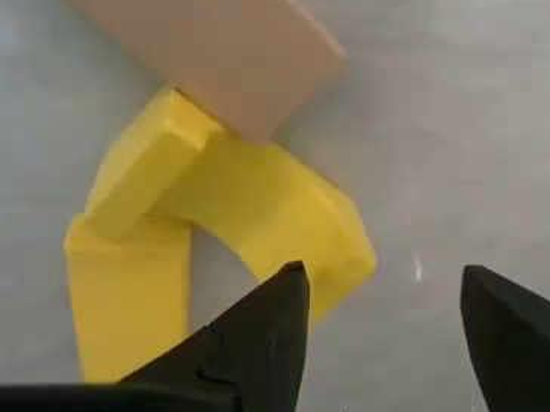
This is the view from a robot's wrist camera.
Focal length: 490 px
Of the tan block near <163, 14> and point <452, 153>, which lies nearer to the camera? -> the tan block near <163, 14>
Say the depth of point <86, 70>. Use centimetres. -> approximately 11.7 cm
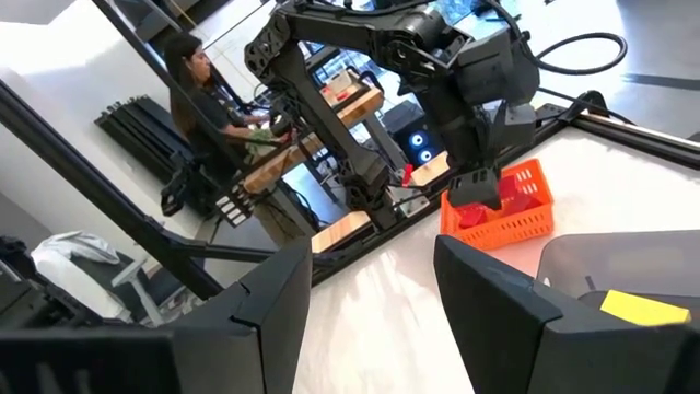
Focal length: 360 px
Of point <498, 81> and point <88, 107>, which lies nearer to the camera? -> point <498, 81>
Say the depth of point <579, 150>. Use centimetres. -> approximately 56.8 cm
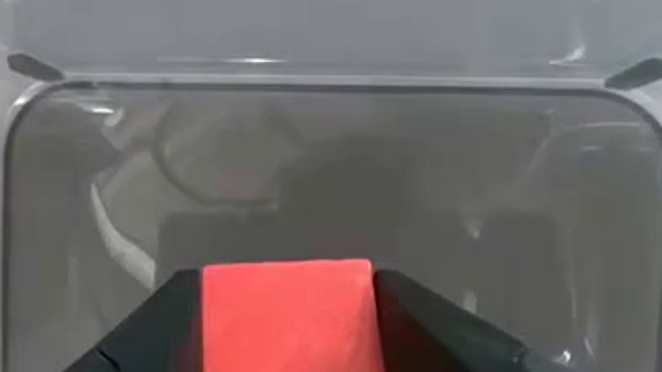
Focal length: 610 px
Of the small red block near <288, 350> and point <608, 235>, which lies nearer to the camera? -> the small red block near <288, 350>
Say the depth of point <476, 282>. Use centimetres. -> approximately 15.9 cm
